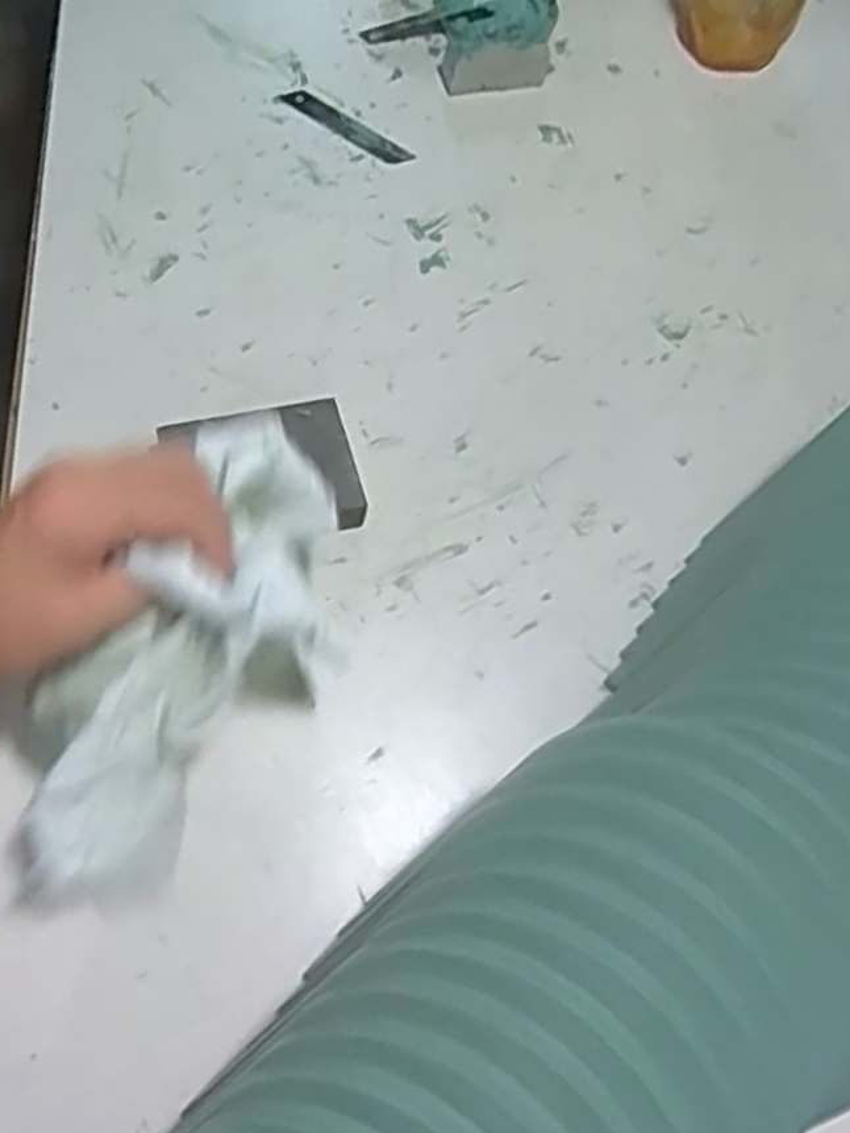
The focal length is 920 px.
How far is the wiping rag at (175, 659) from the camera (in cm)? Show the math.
Endpoints: (316, 465), (34, 904)
Physical size ≈ 21.6 cm
Size in the image = sqrt((316 - 34)^2 + (904 - 465)^2) = 522 px
Depth = focal length * physical size / size in the image = 920 * 21.6 / 522 = 38.1 cm
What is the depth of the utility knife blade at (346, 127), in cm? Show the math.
Endpoints: (287, 92), (406, 162)
Physical size ≈ 9.4 cm
Size in the image = sqrt((406 - 287)^2 + (162 - 92)^2) = 138 px
Depth = focal length * physical size / size in the image = 920 * 9.4 / 138 = 62.7 cm
